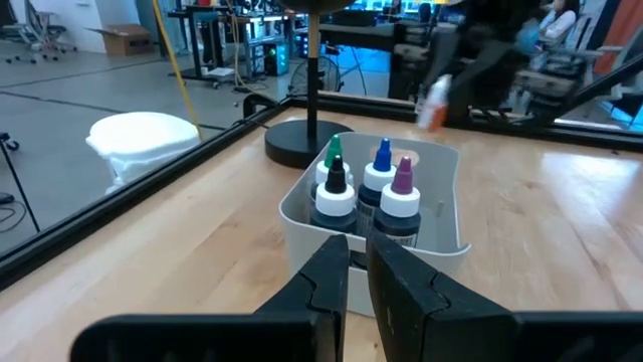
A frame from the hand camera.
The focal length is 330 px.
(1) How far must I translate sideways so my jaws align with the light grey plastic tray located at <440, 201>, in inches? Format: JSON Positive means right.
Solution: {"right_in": 4.7}
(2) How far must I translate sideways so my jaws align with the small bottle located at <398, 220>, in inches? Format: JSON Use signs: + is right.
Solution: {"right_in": 1.7}
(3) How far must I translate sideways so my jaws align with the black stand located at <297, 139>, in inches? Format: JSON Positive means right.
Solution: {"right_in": -2.1}
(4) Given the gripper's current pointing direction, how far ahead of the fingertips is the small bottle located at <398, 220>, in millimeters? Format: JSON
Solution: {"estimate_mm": 114}
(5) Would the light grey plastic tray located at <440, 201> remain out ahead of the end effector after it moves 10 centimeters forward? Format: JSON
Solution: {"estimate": true}
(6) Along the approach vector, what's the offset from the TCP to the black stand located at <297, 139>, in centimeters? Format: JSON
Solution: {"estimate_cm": 40.8}
